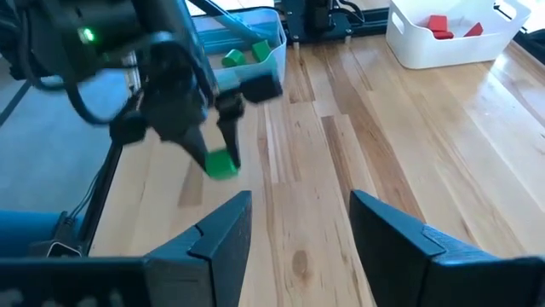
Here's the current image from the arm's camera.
camera depth of point (x=259, y=26) = 0.53 m
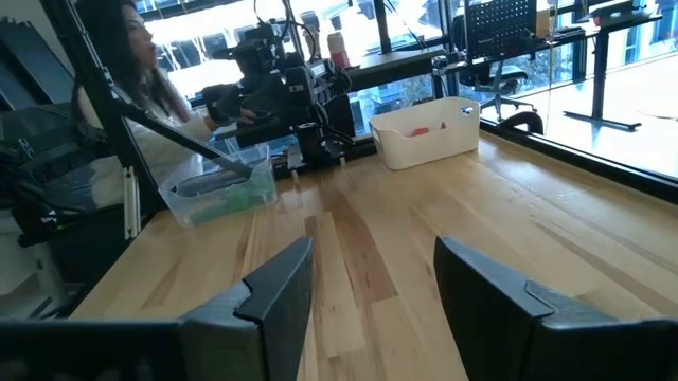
camera depth of point (x=520, y=39) = 2.34 m
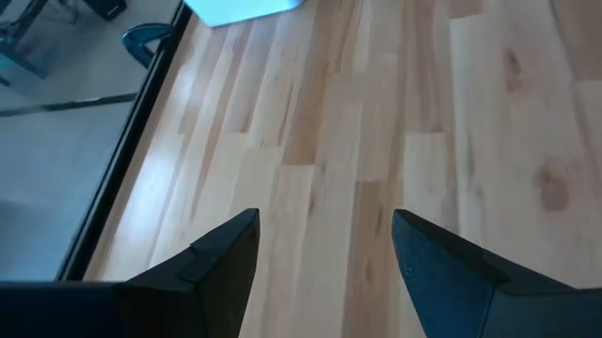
camera depth of point (x=108, y=110) = 2.23 m
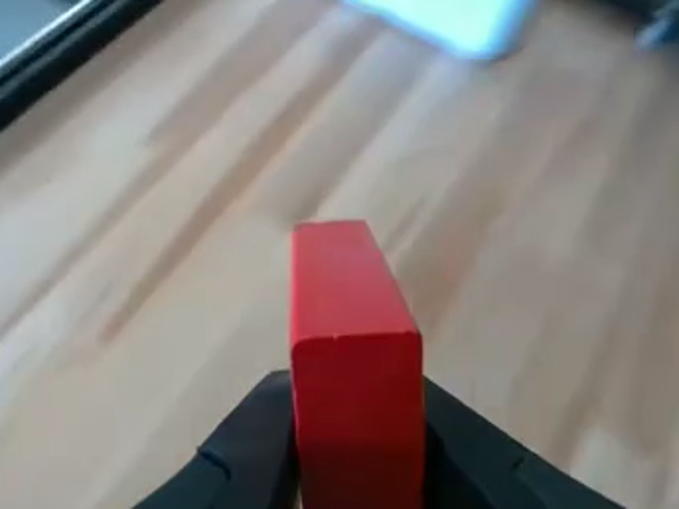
camera depth of point (x=616, y=87) = 0.49 m
